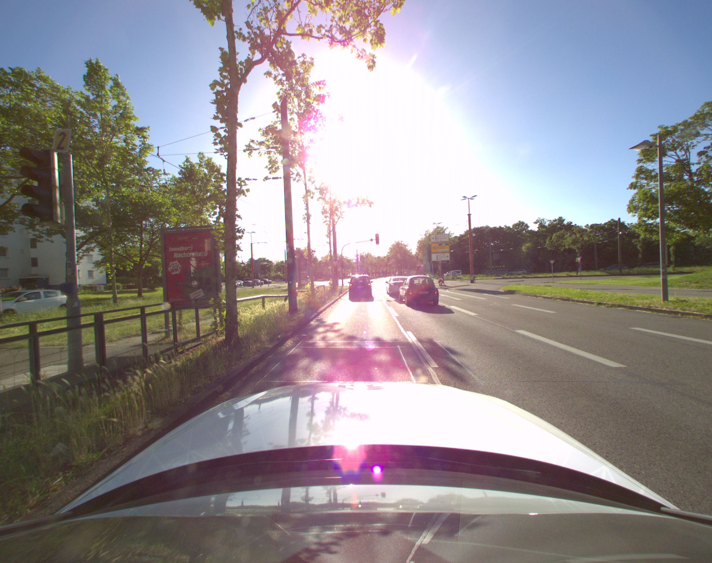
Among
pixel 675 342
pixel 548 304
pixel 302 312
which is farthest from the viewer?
pixel 548 304

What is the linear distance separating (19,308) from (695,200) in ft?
123

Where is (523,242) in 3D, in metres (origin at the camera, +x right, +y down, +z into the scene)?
(43.43, -9.94, 71.28)

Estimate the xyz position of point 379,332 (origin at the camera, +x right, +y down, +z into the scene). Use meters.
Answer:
(0.62, 1.34, 7.40)

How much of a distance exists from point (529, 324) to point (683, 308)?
573 centimetres

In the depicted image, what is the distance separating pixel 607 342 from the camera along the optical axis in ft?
19.5

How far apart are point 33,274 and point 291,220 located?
5278cm

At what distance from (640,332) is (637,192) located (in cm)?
2145

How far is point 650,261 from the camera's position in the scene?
62.5 m

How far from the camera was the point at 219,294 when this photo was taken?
6.74 metres

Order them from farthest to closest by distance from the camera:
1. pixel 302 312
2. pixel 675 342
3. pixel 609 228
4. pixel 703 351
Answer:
pixel 609 228
pixel 302 312
pixel 675 342
pixel 703 351

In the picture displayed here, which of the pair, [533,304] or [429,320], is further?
[533,304]

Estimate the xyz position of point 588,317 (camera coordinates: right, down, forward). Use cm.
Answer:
(756, 115, 900)

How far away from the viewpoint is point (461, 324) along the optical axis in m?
8.49

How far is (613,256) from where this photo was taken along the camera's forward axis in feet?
218

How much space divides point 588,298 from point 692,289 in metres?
7.01

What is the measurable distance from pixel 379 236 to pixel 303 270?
17371 mm

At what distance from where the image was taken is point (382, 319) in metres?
9.79

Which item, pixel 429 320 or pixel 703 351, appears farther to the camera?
pixel 429 320

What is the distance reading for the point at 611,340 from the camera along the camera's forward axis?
6.05 meters

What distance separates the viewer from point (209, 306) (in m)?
6.58

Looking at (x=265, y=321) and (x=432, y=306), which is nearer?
(x=265, y=321)

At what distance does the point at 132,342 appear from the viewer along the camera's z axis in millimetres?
7029
